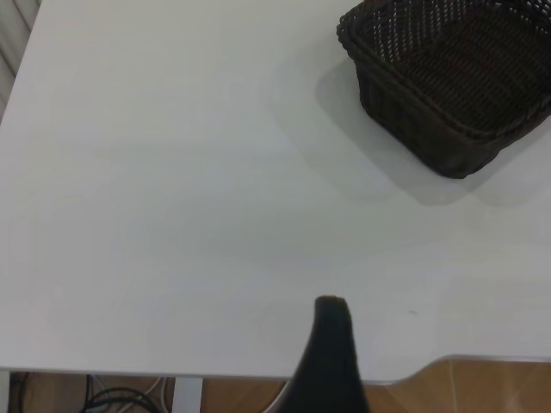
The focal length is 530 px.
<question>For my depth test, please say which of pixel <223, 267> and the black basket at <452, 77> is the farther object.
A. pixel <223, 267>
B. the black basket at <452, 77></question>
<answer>B</answer>
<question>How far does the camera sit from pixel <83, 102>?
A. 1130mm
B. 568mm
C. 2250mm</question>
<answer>B</answer>
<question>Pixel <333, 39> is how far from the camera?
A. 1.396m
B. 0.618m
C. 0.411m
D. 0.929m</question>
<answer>B</answer>
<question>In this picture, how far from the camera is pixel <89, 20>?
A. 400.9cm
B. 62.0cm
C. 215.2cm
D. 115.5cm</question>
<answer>B</answer>
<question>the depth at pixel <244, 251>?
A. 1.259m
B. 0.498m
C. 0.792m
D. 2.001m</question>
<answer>B</answer>
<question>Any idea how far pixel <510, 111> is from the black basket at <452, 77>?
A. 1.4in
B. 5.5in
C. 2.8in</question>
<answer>C</answer>
